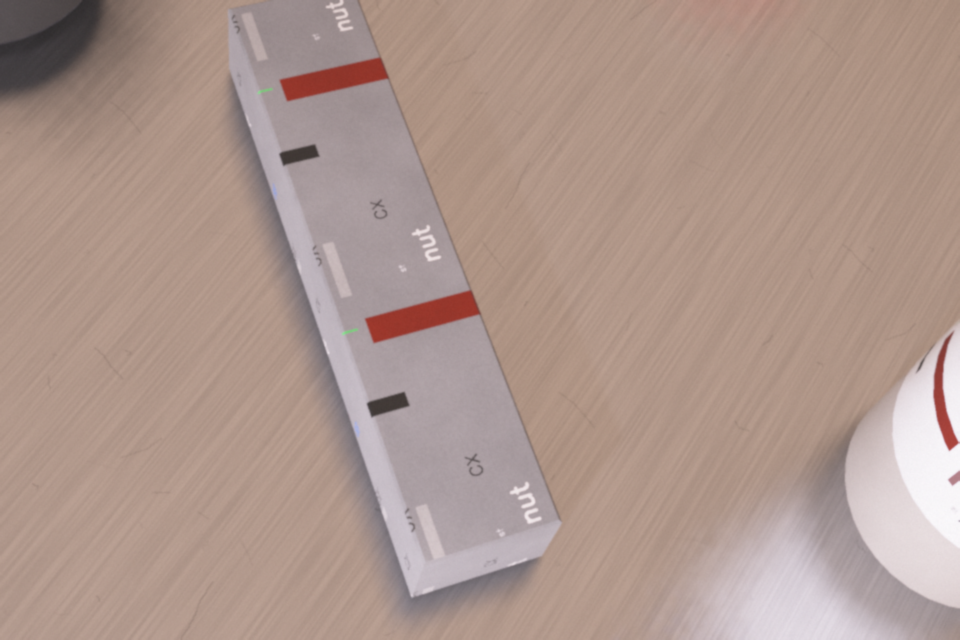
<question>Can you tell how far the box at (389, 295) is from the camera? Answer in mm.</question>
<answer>451 mm</answer>
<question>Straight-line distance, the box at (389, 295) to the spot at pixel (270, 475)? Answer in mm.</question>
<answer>65 mm</answer>
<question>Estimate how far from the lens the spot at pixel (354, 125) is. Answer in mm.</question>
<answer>473 mm</answer>
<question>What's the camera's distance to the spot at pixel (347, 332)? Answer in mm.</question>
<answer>444 mm</answer>
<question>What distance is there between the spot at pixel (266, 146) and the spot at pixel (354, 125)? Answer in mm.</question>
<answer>31 mm</answer>
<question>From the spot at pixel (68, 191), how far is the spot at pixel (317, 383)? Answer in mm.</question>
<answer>102 mm</answer>
